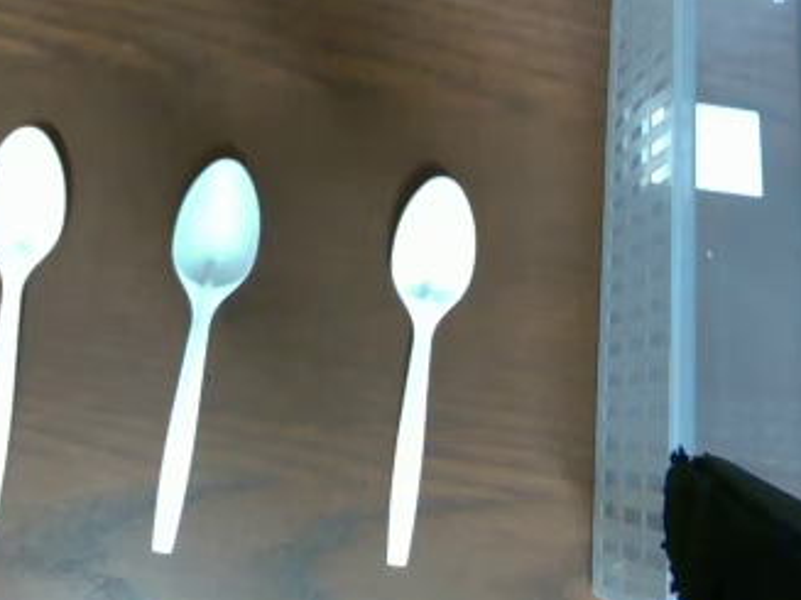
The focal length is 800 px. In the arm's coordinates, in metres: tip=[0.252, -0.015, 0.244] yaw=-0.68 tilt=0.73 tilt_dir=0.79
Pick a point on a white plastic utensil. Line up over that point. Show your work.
White plastic utensil: pixel (216, 219)
Going straight down, the gripper lands at: (228, 453)
Gap right in the image ≈ -0.008 m
Gap up in the image ≈ 0.099 m
Image right, in the arm's axes = (cos(yaw), sin(yaw)) = (cos(-0.68), sin(-0.68)) = (0.778, -0.629)
Image up, in the arm's axes = (-sin(yaw), cos(yaw)) = (0.629, 0.778)
Move = gap right * image right + gap up * image up = -0.008 * (0.778, -0.629) + 0.099 * (0.629, 0.778) = (0.056, 0.082) m
Goal = tip + move = (0.252, -0.015) + (0.056, 0.082) = (0.308, 0.067) m
Distance to move = sqrt(0.056^2 + 0.082^2) = 0.099 m
Already lined up (within 0.02 m)? 0.099 >= 0.02, so no
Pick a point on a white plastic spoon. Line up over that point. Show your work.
White plastic spoon: pixel (25, 180)
Going straight down, the gripper lands at: (228, 453)
Gap right in the image ≈ -0.093 m
Gap up in the image ≈ 0.115 m
Image right, in the arm's axes = (cos(yaw), sin(yaw)) = (cos(-0.68), sin(-0.68)) = (0.778, -0.629)
Image up, in the arm's axes = (-sin(yaw), cos(yaw)) = (0.629, 0.778)
Move = gap right * image right + gap up * image up = -0.093 * (0.778, -0.629) + 0.115 * (0.629, 0.778) = (0.000, 0.148) m
Goal = tip + move = (0.252, -0.015) + (0.000, 0.148) = (0.252, 0.133) m
Distance to move = sqrt(0.000^2 + 0.148^2) = 0.148 m
Already lined up (within 0.02 m)? 0.148 >= 0.02, so no
